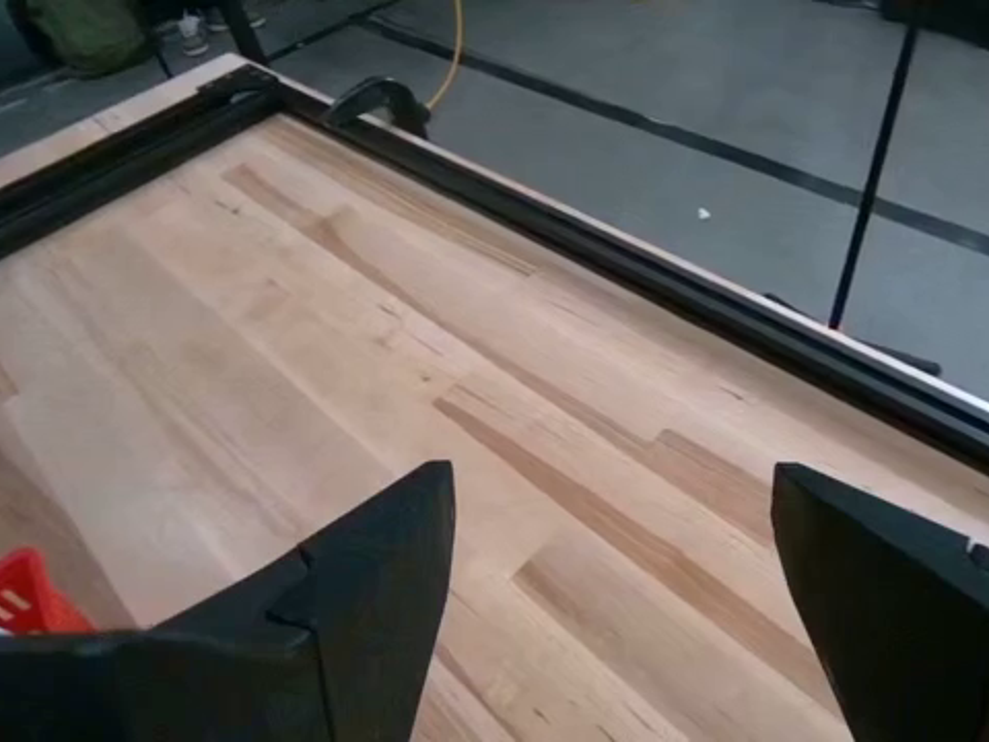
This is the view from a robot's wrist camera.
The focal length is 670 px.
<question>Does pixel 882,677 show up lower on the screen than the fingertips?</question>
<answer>Yes</answer>
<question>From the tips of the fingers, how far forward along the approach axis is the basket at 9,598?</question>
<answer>133 millimetres</answer>
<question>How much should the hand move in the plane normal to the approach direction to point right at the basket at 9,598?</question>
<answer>Left: 245 millimetres; down: 133 millimetres</answer>
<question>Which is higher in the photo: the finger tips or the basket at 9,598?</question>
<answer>The finger tips</answer>
